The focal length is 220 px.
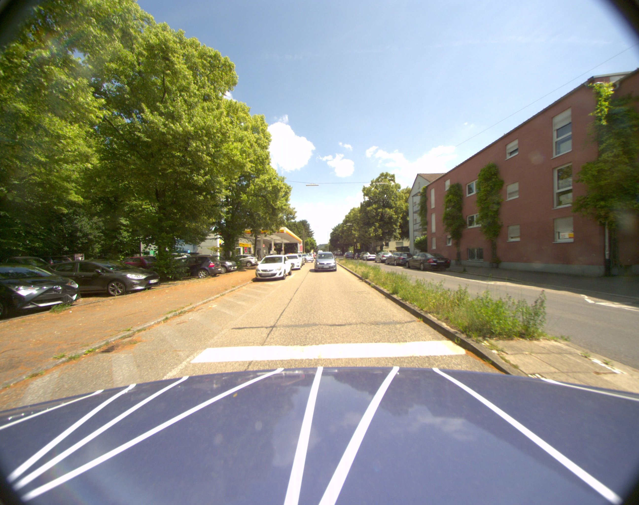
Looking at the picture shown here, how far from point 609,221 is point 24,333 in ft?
65.3

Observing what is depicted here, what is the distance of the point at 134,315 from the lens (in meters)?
6.21

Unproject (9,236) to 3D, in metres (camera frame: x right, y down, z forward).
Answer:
(-19.68, -1.14, 14.18)

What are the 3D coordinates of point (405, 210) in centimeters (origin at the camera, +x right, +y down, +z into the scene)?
(1638, -852, 4313)

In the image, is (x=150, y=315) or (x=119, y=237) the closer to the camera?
(x=150, y=315)

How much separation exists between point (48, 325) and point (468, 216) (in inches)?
958

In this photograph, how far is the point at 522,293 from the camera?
859cm

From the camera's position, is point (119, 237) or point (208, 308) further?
point (119, 237)

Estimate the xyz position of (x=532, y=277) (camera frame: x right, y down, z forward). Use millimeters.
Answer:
(11391, 1196, 12048)

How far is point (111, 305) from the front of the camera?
286 inches

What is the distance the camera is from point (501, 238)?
622 inches

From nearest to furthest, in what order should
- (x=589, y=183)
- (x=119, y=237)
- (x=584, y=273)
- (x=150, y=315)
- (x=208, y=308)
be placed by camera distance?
(x=150, y=315), (x=208, y=308), (x=589, y=183), (x=584, y=273), (x=119, y=237)

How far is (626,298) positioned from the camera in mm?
7349

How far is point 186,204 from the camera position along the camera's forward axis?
1130 cm

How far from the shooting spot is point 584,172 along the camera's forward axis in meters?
10.7

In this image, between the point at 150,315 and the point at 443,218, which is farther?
the point at 443,218

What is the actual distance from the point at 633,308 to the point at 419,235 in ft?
98.8

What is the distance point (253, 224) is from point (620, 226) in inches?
873

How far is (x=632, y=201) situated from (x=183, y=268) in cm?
2148

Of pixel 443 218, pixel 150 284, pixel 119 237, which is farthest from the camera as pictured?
pixel 119 237

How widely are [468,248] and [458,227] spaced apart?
2.05 meters

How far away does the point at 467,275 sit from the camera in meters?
14.8

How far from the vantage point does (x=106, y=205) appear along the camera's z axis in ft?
75.4
